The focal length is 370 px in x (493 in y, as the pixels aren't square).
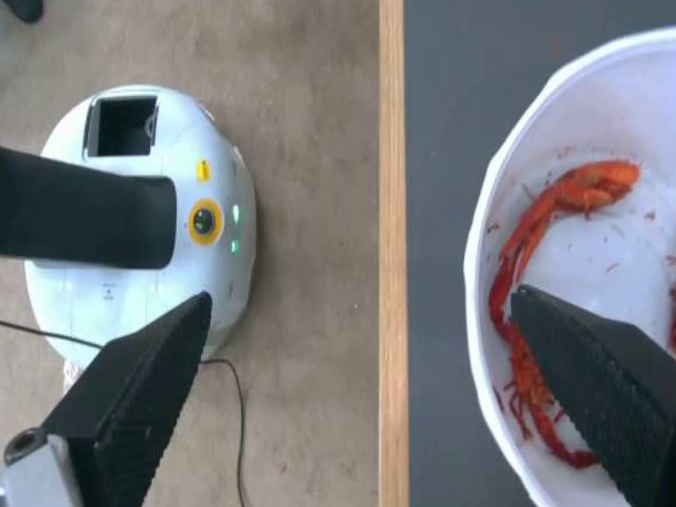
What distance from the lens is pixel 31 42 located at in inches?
52.01

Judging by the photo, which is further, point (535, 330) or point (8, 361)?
point (8, 361)

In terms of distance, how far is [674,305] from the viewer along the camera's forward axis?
29.1cm

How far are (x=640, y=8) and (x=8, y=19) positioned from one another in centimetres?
185.3

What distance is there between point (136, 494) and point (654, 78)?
1.012 ft

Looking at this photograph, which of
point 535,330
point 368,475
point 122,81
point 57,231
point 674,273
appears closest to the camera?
point 535,330

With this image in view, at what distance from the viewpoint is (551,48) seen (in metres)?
0.317

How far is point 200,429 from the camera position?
3.778 ft

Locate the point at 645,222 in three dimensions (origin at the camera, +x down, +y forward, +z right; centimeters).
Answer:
(-1.8, 29.6, 24.4)

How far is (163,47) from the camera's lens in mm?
1245

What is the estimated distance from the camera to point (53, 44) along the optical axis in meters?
1.307

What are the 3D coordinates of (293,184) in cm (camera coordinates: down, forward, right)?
(-16.4, 117.3, -14.1)

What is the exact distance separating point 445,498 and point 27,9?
5.628ft

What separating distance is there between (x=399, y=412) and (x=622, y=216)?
21.5 cm

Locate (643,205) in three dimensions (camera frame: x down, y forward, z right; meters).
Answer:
(-0.028, 0.296, 0.242)

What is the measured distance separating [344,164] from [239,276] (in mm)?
419

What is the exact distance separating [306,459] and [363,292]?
42.0 centimetres

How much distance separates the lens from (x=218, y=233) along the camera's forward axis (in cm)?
89.7

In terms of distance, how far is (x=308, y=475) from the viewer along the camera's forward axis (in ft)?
3.650

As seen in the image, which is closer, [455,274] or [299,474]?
[455,274]

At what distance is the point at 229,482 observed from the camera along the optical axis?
1.130 meters

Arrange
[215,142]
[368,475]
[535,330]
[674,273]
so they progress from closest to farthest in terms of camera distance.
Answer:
[535,330] < [674,273] < [215,142] < [368,475]

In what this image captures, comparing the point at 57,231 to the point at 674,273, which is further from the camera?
the point at 57,231
